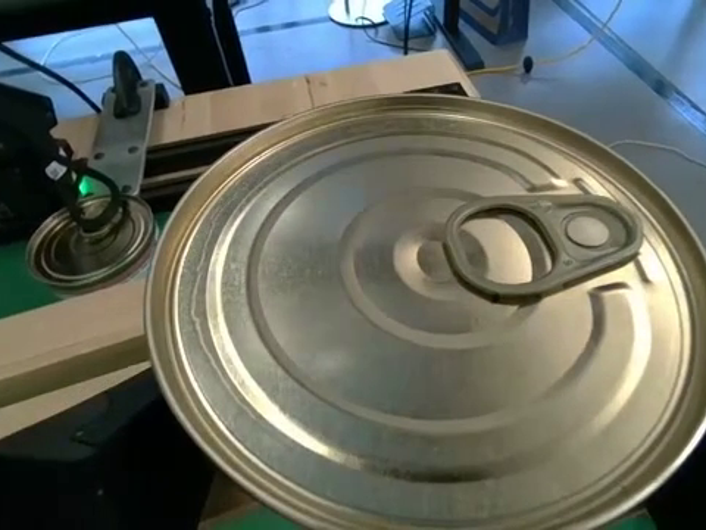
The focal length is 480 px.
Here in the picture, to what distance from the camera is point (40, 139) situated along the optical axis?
355mm

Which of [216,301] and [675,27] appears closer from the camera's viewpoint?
[216,301]

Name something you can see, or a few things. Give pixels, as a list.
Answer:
- ring-pull lid (437,287)

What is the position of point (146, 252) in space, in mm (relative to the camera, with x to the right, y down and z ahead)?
(-143, -9, 337)

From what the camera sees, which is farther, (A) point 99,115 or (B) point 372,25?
(B) point 372,25

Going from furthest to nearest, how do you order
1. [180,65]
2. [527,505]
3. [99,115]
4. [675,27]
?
[675,27]
[180,65]
[99,115]
[527,505]

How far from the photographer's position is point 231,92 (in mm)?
511

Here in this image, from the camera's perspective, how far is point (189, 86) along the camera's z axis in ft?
2.334

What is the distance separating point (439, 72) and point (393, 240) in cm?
43.4

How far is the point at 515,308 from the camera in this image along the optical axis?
0.249ft

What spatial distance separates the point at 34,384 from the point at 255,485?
9.0 centimetres

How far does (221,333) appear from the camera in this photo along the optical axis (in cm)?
7.6

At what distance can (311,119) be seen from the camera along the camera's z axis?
0.331 ft

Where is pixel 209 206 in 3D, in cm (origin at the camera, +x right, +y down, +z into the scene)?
(-2.6, -1.1, 8.9)

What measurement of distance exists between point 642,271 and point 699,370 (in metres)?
0.018

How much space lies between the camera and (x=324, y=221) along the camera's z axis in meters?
0.089

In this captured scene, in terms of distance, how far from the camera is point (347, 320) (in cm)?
7.6

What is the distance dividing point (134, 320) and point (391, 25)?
2.366 metres
